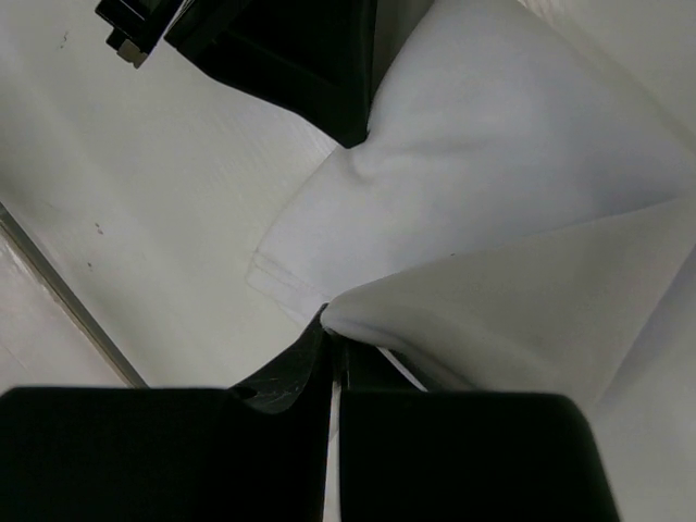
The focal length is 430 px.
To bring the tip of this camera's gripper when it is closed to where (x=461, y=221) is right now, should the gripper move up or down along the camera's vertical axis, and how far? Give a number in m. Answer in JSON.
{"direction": "up", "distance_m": 0.035}

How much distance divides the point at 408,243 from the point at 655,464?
168 millimetres

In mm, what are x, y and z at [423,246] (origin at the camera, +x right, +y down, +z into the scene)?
(31, -5, 201)

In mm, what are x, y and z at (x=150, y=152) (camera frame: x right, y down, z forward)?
(-122, -62, 250)

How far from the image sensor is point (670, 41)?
0.141 metres

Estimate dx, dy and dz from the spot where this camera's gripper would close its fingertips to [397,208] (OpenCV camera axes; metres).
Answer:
(0.024, -0.042, 0.049)

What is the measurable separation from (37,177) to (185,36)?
24.6 cm

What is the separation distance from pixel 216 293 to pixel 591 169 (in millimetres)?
226

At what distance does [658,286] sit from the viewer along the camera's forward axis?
0.150 m

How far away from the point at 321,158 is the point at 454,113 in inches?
2.69

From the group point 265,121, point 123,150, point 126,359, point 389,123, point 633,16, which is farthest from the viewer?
point 126,359

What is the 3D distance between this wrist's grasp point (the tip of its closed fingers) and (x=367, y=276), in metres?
0.071

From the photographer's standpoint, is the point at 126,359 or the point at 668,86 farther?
the point at 126,359

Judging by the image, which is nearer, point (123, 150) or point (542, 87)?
point (542, 87)

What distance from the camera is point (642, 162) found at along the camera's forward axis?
15.5 cm

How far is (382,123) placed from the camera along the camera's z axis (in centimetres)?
18.5

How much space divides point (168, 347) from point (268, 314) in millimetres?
114

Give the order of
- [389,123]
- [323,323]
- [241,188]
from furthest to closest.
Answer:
[241,188] → [389,123] → [323,323]

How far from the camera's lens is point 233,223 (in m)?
0.249

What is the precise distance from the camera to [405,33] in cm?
17.0

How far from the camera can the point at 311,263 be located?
8.99 inches

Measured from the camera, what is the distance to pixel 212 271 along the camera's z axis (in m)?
0.274

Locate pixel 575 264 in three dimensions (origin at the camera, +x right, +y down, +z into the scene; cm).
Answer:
(7.1, 0.2, 13.9)

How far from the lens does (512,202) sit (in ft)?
0.583

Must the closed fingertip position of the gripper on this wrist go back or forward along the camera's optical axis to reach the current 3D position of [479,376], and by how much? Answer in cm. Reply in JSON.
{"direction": "back", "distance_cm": 3.1}

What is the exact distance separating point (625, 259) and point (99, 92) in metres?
0.279

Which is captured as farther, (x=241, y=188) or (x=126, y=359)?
(x=126, y=359)
